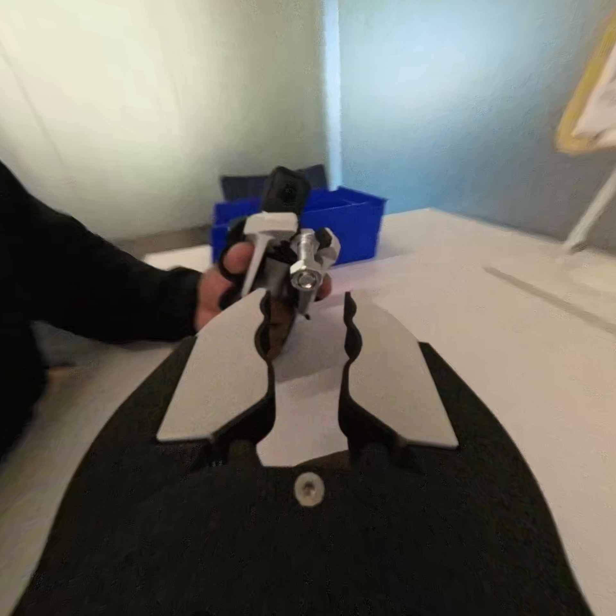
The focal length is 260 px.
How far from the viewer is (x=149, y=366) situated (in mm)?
276

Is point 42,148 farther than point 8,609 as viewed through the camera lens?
Yes

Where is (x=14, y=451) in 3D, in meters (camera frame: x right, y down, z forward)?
(-0.233, 0.114, 0.205)

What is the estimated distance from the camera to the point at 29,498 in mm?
175

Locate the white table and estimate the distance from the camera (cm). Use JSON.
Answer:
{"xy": [466, 333], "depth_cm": 27.7}

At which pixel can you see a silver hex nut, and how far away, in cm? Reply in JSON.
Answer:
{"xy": [305, 278], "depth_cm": 14.0}

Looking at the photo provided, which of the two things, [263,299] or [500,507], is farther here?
[263,299]

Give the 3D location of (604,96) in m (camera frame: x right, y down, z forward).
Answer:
(0.376, -0.268, 0.327)

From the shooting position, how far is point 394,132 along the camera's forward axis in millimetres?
834

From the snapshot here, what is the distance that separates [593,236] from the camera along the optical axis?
417 mm

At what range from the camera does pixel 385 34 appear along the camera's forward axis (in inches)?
30.48

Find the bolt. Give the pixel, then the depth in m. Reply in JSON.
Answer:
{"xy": [304, 256], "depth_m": 0.144}

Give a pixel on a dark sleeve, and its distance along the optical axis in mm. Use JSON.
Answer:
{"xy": [83, 266], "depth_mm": 290}

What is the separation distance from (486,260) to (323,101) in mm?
1176

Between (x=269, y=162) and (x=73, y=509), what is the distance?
139.9 centimetres

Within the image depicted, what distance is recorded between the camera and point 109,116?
989mm

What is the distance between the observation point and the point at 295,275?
139 mm

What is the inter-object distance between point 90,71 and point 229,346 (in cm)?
140.7

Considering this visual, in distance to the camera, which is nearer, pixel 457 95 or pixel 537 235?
pixel 537 235

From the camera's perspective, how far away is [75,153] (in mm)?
1006

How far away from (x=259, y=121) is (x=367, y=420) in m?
1.396
